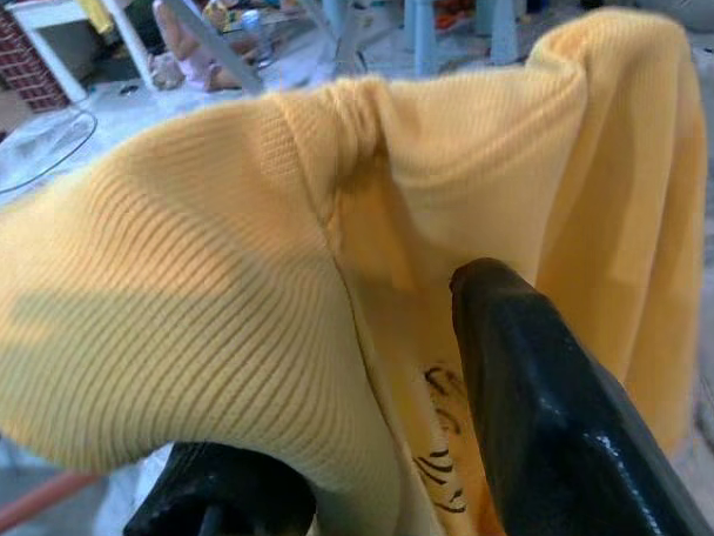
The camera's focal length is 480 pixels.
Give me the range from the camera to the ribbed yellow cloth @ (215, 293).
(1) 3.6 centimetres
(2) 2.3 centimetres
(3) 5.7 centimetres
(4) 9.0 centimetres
3
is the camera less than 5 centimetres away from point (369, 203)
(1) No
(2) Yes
1
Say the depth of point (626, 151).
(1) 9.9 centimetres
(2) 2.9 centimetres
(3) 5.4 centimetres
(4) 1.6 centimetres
1
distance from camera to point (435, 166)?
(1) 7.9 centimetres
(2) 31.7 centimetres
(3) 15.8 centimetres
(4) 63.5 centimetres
1
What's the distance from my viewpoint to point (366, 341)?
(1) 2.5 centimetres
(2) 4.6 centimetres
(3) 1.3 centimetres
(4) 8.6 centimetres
4
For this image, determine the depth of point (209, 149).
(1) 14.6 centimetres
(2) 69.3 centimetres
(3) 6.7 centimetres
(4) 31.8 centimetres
3
